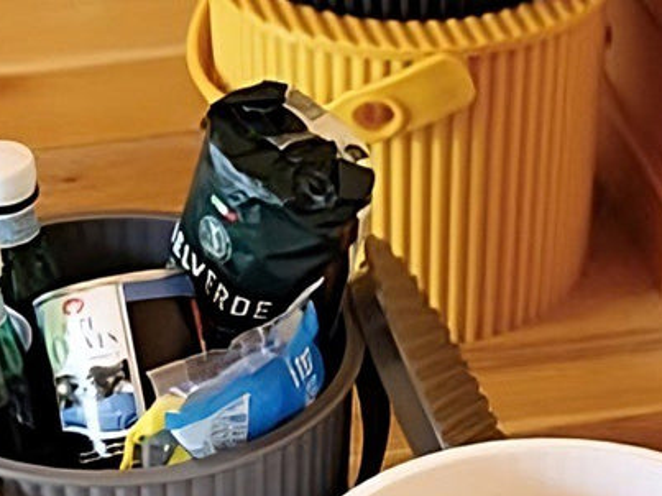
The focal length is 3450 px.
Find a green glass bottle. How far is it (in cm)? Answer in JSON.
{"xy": [22, 261], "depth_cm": 149.1}
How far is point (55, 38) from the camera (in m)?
1.972
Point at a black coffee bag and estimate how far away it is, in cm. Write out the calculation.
Position in the image: (270, 211)
Edges: (227, 342), (296, 92)
Size in the image = sqrt((296 - 227)**2 + (342 - 92)**2) = 259 px
Physical size ~ 10.9 cm
Distance = focal length * physical size / size in the image = 3450 * 10.9 / 259 = 145.2 cm
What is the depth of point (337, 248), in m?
1.450
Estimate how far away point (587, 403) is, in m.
1.786
